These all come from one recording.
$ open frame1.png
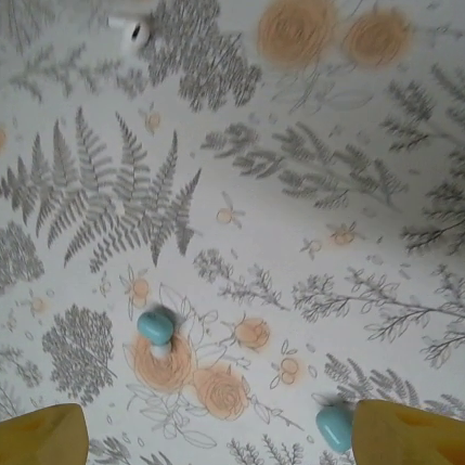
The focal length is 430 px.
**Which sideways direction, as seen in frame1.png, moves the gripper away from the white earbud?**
right

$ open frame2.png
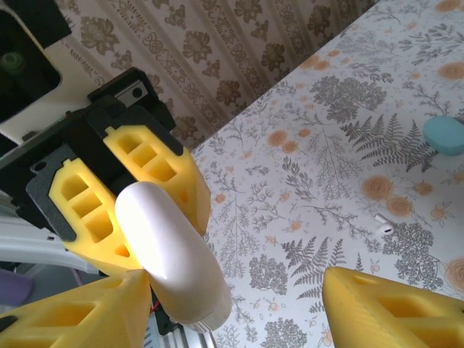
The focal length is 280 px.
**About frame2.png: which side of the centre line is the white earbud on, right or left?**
right

